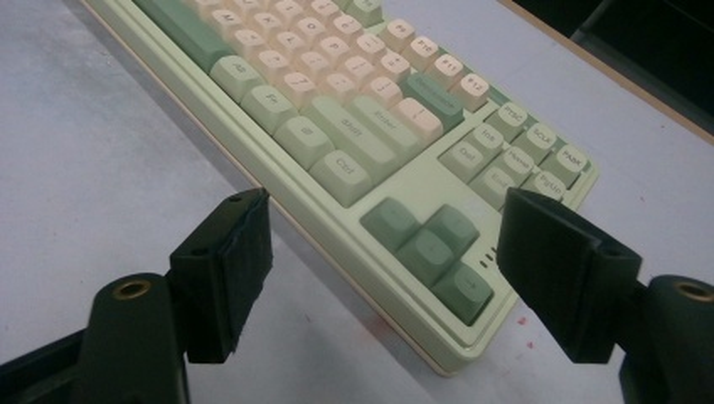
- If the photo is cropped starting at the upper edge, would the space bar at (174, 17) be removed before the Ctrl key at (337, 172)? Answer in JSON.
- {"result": "yes"}
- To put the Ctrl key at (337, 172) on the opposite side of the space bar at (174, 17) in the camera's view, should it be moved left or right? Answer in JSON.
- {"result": "left"}
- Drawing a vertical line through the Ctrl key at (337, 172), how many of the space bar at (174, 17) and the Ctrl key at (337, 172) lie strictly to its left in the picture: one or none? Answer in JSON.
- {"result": "one"}
